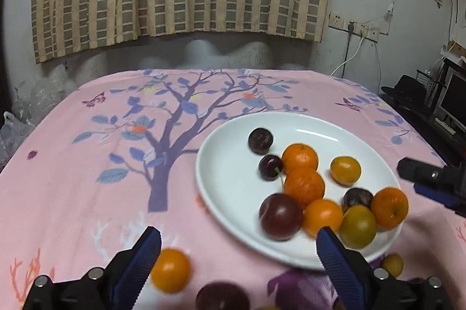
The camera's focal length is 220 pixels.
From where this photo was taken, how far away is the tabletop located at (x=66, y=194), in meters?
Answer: About 0.210 m.
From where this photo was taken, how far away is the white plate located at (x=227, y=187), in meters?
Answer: About 0.240 m.
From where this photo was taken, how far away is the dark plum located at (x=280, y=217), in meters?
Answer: About 0.175 m.
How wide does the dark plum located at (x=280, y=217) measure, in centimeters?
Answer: About 3.9 cm.
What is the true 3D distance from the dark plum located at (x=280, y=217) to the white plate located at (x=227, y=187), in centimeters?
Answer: About 8.3 cm.
